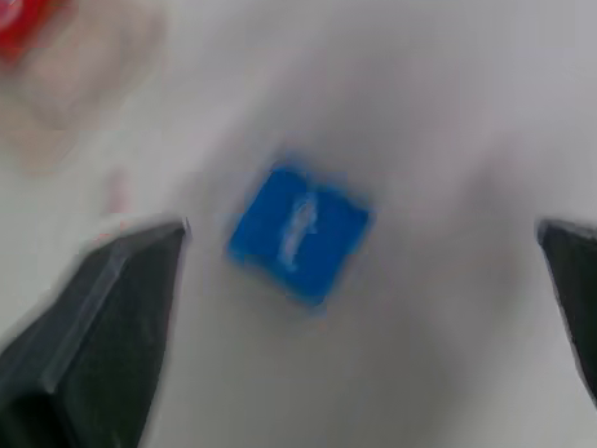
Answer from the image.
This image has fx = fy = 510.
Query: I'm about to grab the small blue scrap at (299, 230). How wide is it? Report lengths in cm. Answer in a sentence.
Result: A gripper closing on the small blue scrap at (299, 230) needs an opening of about 2.8 cm.
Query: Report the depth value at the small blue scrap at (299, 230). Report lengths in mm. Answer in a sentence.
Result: The small blue scrap at (299, 230) has a depth from the camera of 129 mm.
